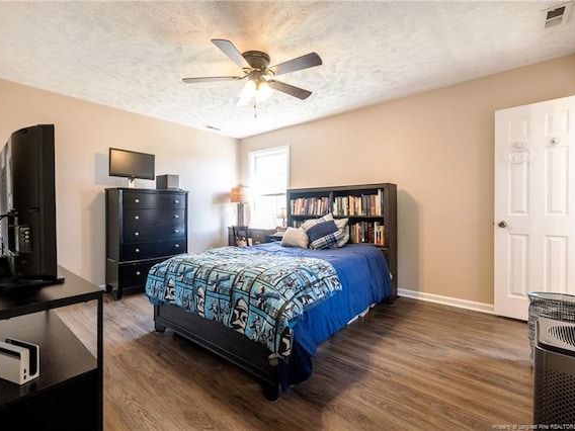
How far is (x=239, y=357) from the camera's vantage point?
1.92m

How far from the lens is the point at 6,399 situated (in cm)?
98

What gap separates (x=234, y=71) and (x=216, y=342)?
2.56 meters

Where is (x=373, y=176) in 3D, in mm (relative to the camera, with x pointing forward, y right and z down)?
(3930, 1160, -531)

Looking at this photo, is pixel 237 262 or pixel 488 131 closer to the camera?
pixel 237 262

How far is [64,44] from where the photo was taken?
7.64 ft

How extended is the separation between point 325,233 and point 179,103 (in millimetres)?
2512

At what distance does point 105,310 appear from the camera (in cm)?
308

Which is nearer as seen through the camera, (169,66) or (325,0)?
(325,0)

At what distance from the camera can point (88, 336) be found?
244 centimetres

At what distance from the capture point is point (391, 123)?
148 inches

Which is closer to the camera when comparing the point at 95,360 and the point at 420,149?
the point at 95,360

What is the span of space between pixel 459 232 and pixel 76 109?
4.84 m

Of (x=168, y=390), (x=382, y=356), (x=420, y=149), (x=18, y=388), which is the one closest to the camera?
(x=18, y=388)

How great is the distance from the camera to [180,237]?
4.17 m

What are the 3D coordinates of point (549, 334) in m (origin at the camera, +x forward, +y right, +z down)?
(1.25, 1.11, 0.51)

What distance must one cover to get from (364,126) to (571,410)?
11.4 feet

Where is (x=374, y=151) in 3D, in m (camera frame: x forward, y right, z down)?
(3.91, 1.17, -0.87)

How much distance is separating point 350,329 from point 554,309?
4.75 feet

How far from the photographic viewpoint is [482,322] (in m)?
2.84

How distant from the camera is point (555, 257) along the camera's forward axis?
269 cm

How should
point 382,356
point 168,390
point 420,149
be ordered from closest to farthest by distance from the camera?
point 168,390 < point 382,356 < point 420,149

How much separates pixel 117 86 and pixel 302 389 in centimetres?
351
